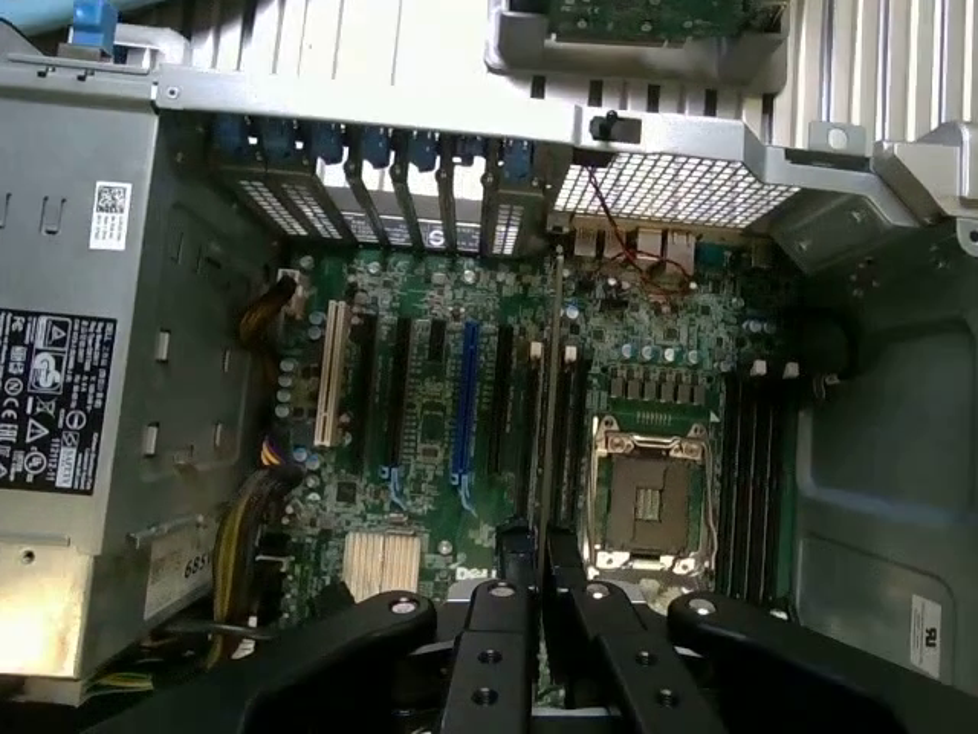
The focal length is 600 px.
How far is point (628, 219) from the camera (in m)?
0.344
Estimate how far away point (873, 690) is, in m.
0.078
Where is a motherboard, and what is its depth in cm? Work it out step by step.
Location: (419, 390)
Edge pixels: (267, 437), (721, 420)
Size in the image = √((721 - 267)² + (437 - 420)²) = 454 px
Real size ≈ 27.1 cm
Distance = focal length × real size / size in the image = 600 × 27.1 / 454 = 35.8 cm
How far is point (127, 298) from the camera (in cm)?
21.9
